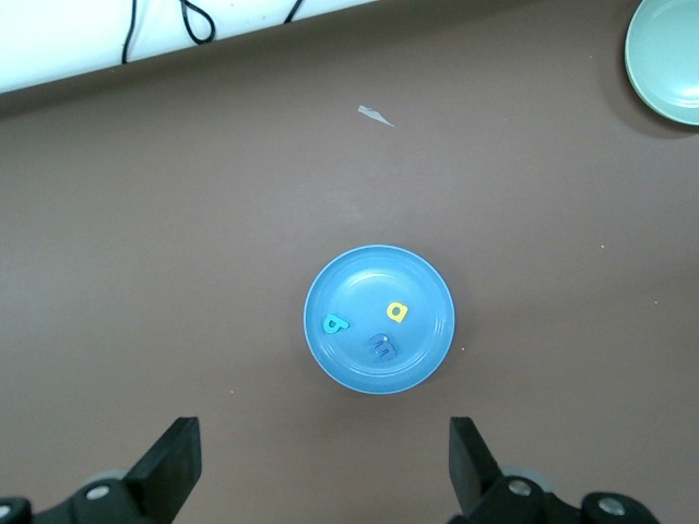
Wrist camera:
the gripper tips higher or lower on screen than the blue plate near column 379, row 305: lower
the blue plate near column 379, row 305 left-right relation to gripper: right
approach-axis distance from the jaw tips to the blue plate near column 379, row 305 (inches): 16
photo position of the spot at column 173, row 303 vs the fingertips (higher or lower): higher
